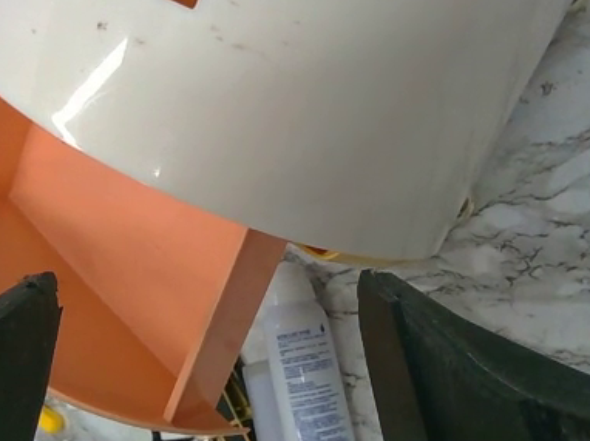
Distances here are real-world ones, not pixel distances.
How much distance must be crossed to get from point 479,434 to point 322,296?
0.336m

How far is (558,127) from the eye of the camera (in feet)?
1.108

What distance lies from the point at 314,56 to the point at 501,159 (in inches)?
8.32

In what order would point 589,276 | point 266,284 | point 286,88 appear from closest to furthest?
point 286,88 → point 266,284 → point 589,276

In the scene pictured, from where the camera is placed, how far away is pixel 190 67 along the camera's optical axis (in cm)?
17.2

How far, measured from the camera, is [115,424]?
54.5cm

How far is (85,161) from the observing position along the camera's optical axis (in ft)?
0.959

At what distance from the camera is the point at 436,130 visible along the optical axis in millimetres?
210

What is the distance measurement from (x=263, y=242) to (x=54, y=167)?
158mm

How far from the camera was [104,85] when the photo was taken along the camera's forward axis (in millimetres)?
177

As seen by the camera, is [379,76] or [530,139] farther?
[530,139]

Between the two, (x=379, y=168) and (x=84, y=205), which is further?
(x=84, y=205)

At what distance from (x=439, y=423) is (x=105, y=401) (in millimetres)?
154

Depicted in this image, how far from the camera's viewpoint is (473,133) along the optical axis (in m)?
0.230

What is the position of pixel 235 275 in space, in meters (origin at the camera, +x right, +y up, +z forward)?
(-0.020, -0.018, 0.204)

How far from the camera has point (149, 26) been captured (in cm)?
17.1

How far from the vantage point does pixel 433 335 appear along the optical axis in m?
0.104

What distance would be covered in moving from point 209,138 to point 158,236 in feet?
0.311

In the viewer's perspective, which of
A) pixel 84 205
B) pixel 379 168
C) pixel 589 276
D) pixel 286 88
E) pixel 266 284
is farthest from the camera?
pixel 589 276

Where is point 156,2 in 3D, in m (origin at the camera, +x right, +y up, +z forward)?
(-0.040, 0.063, 0.170)

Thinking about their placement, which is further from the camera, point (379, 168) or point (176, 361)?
point (176, 361)

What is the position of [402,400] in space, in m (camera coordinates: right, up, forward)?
(0.020, -0.035, 0.120)
